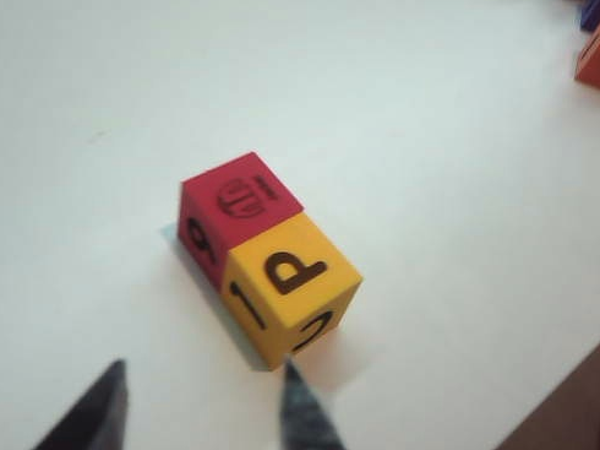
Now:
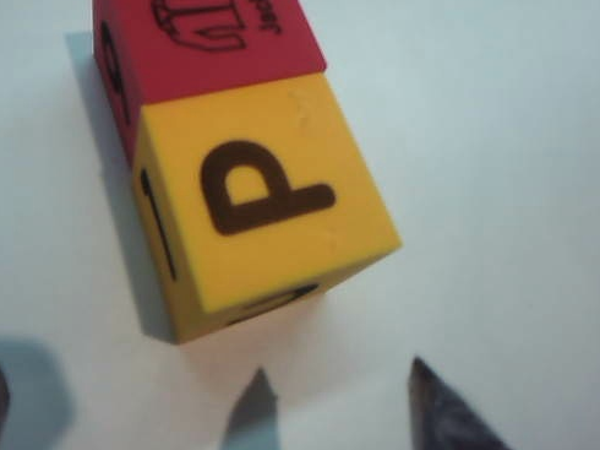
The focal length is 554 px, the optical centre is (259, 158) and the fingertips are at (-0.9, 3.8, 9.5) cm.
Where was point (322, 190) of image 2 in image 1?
[320, 264]
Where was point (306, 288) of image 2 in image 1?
[326, 315]
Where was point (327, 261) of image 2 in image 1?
[331, 293]
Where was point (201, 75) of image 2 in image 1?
[250, 228]
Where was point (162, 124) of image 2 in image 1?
[241, 254]
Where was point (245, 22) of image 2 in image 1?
[261, 199]
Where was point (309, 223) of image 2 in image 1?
[318, 280]
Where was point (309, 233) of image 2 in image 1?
[320, 284]
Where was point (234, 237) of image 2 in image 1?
[288, 294]
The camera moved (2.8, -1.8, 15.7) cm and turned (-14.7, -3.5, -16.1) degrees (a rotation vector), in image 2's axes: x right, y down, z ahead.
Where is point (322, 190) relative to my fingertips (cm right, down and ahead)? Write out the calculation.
In image 1: (320, 264)
Lens distortion: small
Without the rotation = (320, 264) rotated by (14.7, 3.5, 16.1) degrees = (341, 140)
Disparity in y = 140 − 190 = -50 px
Pixels from centre = 140 − 158 = -18 px
Depth = (focal length × move down − pixels from centre × move ahead) / disparity = (554 × (-1.8) − (-18) × 15.7) / (-50) = (-997.2 − (-282.6)) / (-50) = -714.6 / (-50) = 14.3 cm
Right of the camera = (x − centre x) × depth / focal length = (322 − 259) × 14.3 / 554 = 1.6 cm
Down from the camera = (y − centre y) × depth / focal length = (190 − 158) × 14.3 / 554 = 0.8 cm
From the fingertips = (right, down, depth) − fingertips = (1.6, 0.8, 14.3) − (-0.9, 3.8, 9.5) = (2.5, -3.0, 4.8) cm
Between the fingers? no
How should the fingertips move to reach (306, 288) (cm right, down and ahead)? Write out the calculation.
In image 1: (326, 315)
Lens distortion: small
Without the rotation = (326, 315) rotated by (14.7, 3.5, 16.1) degrees = (332, 188)
Disparity in y = 188 − 288 = -100 px
Pixels from centre = 188 − 158 = 30 px
Depth = (focal length × move down − pixels from centre × move ahead) / disparity = (554 × (-1.8) − 30 × 15.7) / (-100) = (-997.2 − 471) / (-100) = -1468.2 / (-100) = 14.7 cm
Right of the camera = (x − centre x) × depth / focal length = (306 − 259) × 14.7 / 554 = 1.2 cm
Down from the camera = (y − centre y) × depth / focal length = (288 − 158) × 14.7 / 554 = 3.4 cm
From the fingertips = (right, down, depth) − fingertips = (1.2, 3.4, 14.7) − (-0.9, 3.8, 9.5) = (2.1, -0.4, 5.2) cm
Between the fingers? no
